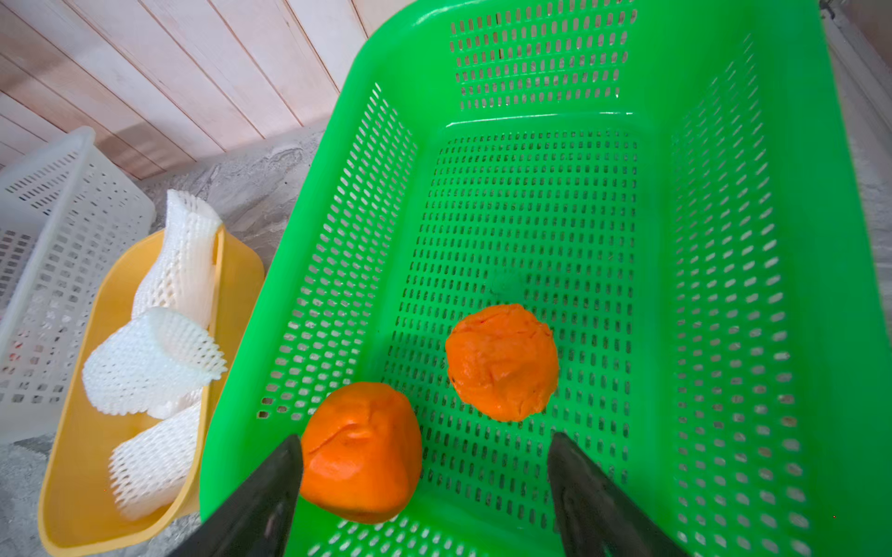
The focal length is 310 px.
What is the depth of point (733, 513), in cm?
13.0
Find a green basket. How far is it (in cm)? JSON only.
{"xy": [590, 161], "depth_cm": 25.1}
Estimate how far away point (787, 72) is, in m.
0.140
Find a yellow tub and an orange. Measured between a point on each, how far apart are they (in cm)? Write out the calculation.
Yellow tub: at (81, 525), depth ≈ 24.2 cm
Orange: at (500, 345), depth ≈ 17.5 cm
Gap across the image ≈ 34.3 cm
Depth gap = 24.2 - 17.5 = 6.7 cm
Distance = sqrt(gap across the image^2 + depth gap^2) = sqrt(34.3^2 + 6.7^2) = 34.9 cm
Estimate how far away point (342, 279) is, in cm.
22.9
